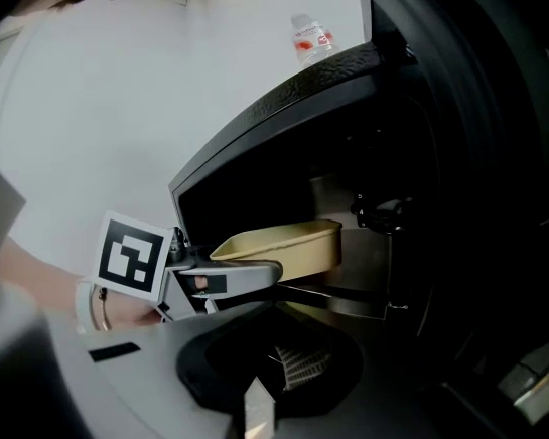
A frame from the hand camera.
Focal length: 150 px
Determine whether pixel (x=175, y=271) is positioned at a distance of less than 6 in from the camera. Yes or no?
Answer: yes
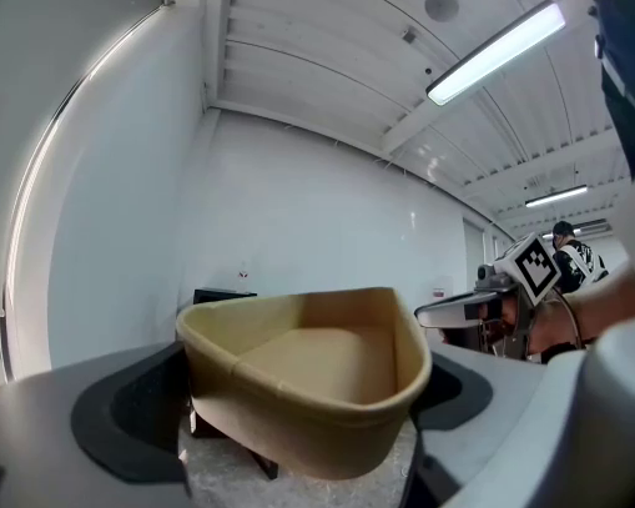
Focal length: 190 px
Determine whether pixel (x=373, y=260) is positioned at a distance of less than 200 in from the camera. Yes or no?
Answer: yes
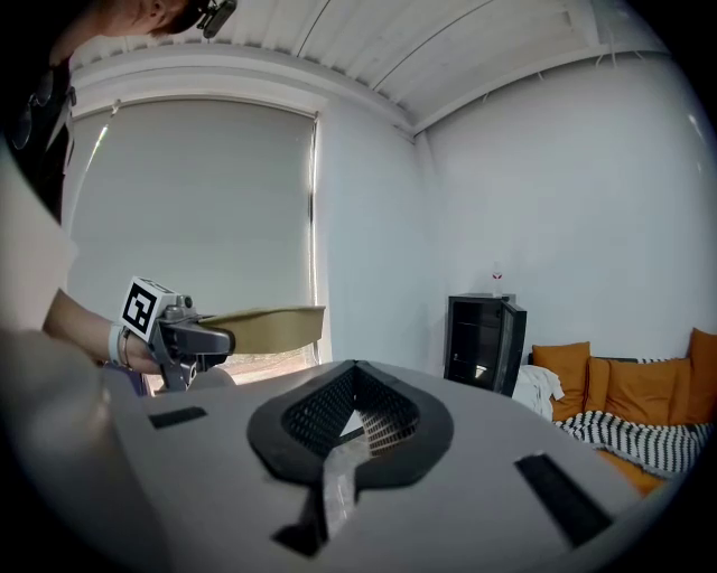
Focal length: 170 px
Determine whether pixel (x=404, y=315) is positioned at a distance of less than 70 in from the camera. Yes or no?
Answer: yes
